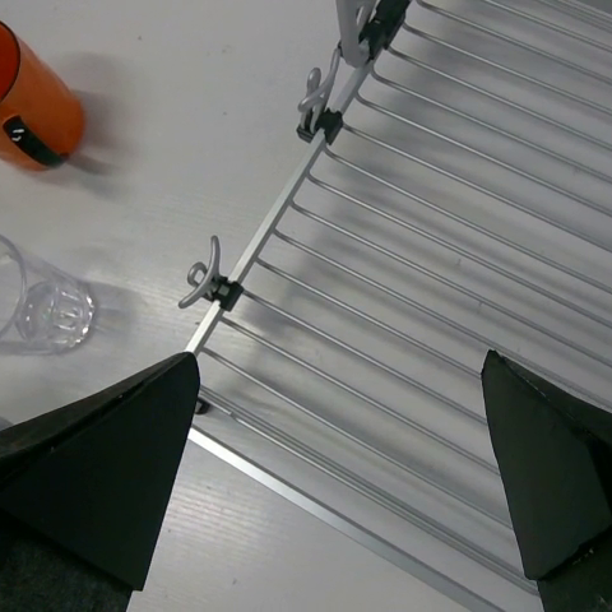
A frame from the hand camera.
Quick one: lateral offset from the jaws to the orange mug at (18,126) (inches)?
Left by 9.4 in

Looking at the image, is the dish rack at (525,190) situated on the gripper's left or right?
Right

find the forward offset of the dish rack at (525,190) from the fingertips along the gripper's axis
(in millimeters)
Approximately 240 mm

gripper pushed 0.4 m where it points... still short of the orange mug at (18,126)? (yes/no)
No

